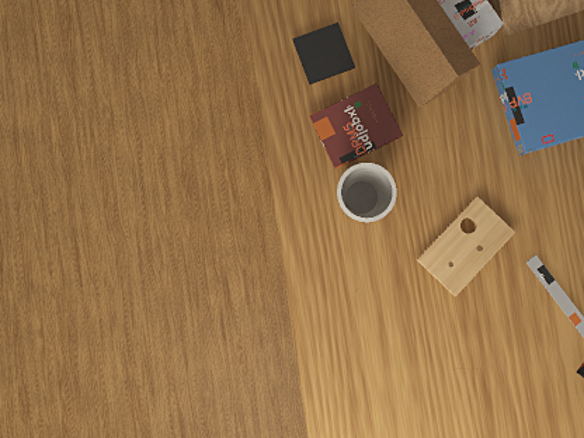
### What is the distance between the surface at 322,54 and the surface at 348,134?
10.9 cm

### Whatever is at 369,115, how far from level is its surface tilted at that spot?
0 deg

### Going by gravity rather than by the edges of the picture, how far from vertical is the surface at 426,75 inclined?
31 deg

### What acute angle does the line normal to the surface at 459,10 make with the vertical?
0 deg

